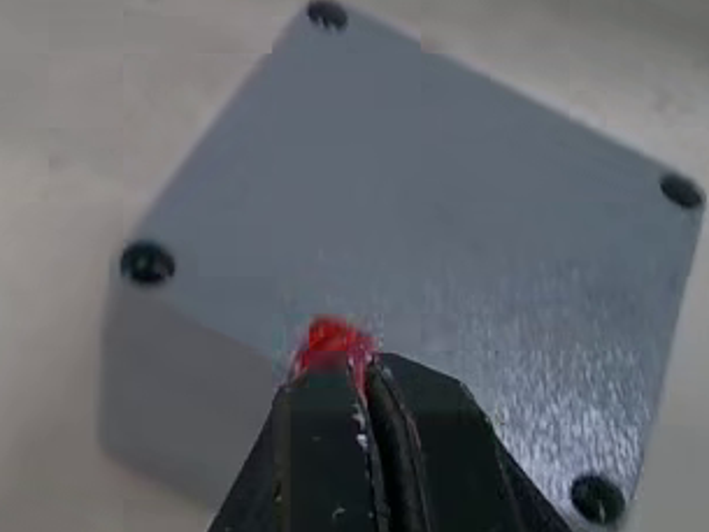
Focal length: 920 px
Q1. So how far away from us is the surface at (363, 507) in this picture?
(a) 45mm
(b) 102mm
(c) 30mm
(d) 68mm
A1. d

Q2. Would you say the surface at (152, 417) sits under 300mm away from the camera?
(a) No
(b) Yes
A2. b

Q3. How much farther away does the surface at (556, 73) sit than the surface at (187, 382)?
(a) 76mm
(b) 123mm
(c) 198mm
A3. b

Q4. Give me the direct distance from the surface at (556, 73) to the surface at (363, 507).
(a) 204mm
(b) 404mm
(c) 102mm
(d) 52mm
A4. a

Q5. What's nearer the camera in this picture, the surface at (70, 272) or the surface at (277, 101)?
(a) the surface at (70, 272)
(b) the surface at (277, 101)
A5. b

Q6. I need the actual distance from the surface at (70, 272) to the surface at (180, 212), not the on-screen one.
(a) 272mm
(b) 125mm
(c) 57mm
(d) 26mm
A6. c

